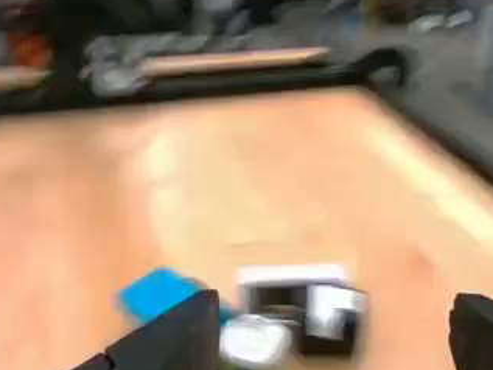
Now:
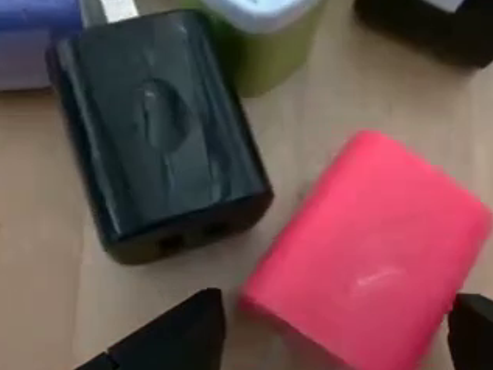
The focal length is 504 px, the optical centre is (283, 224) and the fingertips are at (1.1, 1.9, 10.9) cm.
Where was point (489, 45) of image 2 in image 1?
[351, 343]
